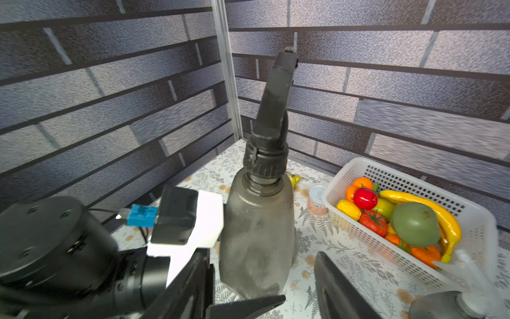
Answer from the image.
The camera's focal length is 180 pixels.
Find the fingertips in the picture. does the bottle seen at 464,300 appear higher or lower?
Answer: Lower.
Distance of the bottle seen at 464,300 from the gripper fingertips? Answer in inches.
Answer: Approximately 16 in.
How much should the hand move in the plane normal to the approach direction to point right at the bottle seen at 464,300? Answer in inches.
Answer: 13 in right; 9 in down.
